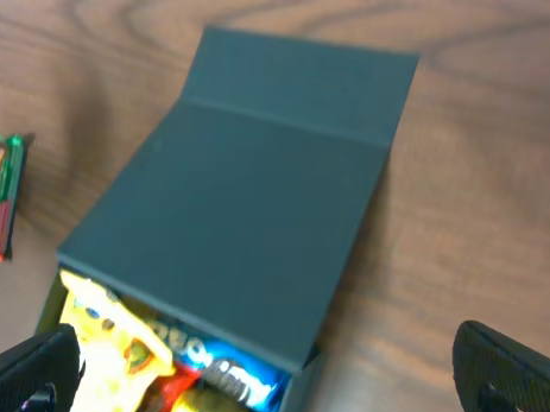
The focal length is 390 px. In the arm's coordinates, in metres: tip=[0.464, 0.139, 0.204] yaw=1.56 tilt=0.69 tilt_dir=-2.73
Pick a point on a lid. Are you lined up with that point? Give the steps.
Lid: pixel (214, 235)
Spot straight below the gripper: (350, 310)
Offset right in the image ≈ -0.088 m
Offset up in the image ≈ 0.052 m
Image right, in the arm's axes = (cos(yaw), sin(yaw)) = (cos(1.56), sin(1.56)) = (0.011, 1.000)
Image up, in the arm's axes = (-sin(yaw), cos(yaw)) = (-1.000, 0.011)
Move = offset right × image right + offset up × image up = -0.088 × (0.011, 1.000) + 0.052 × (-1.000, 0.011) = (-0.053, -0.087) m
Target = tip + move = (0.464, 0.139) + (-0.053, -0.087) = (0.411, 0.052) m
Distance to move = √((-0.053)² + (-0.087)²) = 0.102 m
Lined up (within 0.02 m)? 0.102 ≥ 0.02, so no
